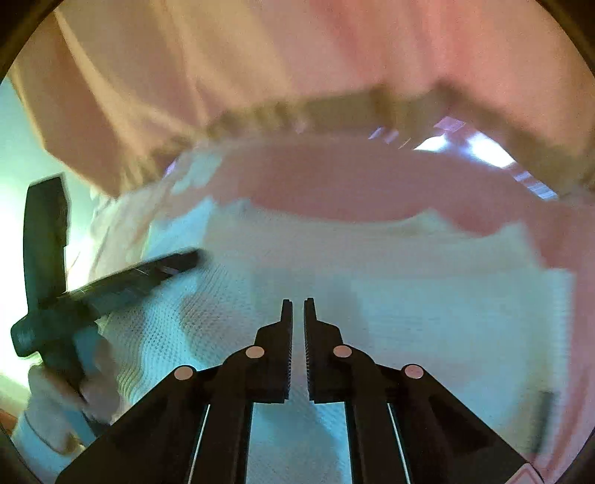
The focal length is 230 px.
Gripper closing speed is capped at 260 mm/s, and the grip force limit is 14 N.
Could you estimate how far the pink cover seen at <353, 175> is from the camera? Around 23.1 centimeters.
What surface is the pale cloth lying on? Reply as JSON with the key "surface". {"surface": "pink fabric"}
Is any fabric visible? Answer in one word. Yes
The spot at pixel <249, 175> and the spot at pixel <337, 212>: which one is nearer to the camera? The spot at pixel <337, 212>.
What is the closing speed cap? 260 mm/s
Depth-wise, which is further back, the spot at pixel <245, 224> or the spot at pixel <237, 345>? The spot at pixel <245, 224>.
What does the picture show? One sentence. Black gripper jaws point toward a pale textured cloth lying on a pink fabric surface, with another black tool at the left and peach fabric across the top.
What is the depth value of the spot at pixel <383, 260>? Around 18.0 centimeters.
